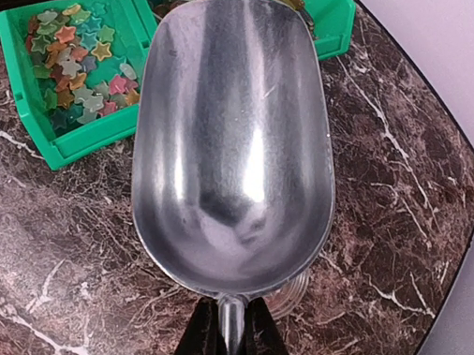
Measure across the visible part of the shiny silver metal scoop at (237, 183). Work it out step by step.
Actual size ≈ 6.2 cm
Edges: (133, 183), (333, 183)
Apparent size = 333 − 133 = 200 px
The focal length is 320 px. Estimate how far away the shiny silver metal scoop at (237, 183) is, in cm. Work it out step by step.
Depth = focal length × actual size ÷ apparent size = 320 × 6.2 ÷ 200 = 9.9 cm
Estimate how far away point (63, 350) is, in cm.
25.0
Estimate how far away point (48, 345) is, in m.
0.25
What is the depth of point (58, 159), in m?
0.25
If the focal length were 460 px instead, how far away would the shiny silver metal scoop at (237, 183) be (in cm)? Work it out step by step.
Depth = focal length × actual size ÷ apparent size = 460 × 6.2 ÷ 200 = 14.3 cm
